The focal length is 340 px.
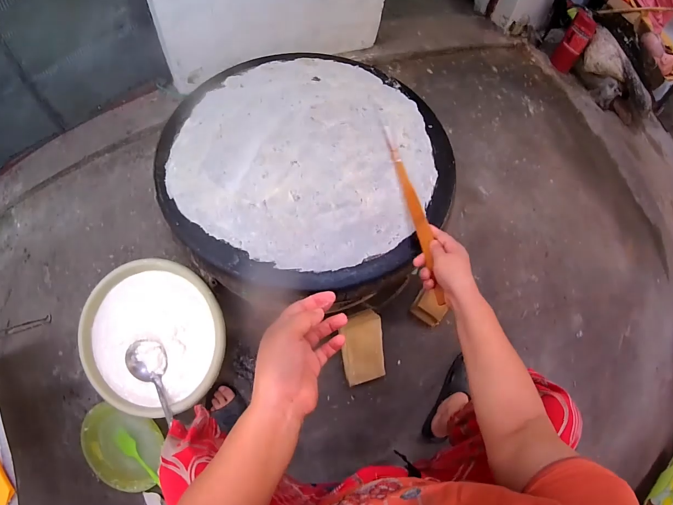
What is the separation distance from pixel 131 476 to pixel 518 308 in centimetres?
112.6

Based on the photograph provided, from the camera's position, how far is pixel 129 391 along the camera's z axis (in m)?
0.56

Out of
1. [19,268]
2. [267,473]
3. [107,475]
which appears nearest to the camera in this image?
[267,473]

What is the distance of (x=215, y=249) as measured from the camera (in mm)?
519

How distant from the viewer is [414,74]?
119.9cm

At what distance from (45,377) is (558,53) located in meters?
2.91

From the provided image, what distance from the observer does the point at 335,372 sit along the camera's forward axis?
0.75 m

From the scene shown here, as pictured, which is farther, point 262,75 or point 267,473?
point 262,75

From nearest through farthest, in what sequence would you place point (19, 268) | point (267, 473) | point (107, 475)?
point (267, 473) → point (107, 475) → point (19, 268)

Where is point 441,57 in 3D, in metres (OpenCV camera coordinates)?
(0.511, -0.868, 1.298)

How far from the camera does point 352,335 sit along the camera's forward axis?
693 millimetres

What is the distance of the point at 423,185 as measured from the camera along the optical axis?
61.8cm

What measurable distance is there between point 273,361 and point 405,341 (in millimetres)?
610

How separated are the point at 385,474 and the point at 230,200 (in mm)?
507

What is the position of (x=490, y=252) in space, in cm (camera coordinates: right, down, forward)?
(47.9, 0.1, 96.7)

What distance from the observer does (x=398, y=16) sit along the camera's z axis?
126.8 cm

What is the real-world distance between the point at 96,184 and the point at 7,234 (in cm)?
40.8

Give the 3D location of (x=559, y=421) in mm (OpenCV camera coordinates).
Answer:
(326, 235, 357)

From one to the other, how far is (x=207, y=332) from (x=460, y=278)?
492mm

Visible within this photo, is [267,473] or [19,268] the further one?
[19,268]

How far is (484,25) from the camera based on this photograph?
1461 millimetres

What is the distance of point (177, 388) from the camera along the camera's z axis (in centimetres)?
58.9

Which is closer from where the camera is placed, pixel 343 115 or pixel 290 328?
pixel 290 328
